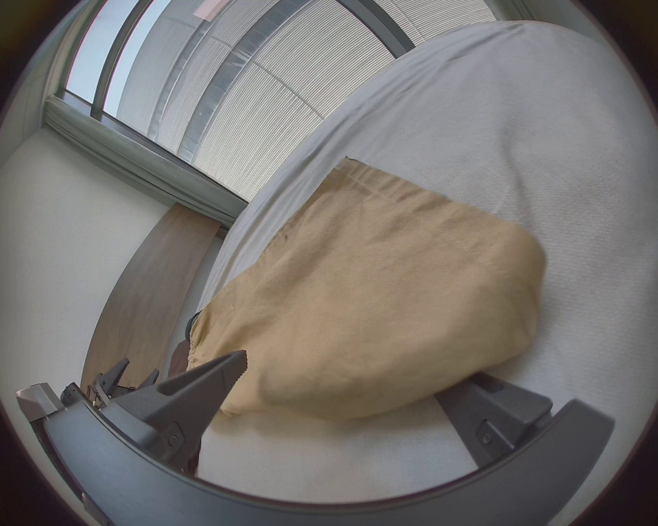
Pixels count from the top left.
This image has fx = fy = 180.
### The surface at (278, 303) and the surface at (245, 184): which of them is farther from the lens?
surface at (245, 184)

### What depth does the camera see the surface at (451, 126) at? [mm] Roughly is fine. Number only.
114

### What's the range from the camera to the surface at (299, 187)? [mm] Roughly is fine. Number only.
336

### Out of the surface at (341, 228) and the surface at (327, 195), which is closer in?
surface at (341, 228)

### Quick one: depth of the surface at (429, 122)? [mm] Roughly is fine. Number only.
139

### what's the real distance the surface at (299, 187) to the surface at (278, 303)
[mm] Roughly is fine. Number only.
273

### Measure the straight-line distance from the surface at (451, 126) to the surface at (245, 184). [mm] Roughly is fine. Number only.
1488

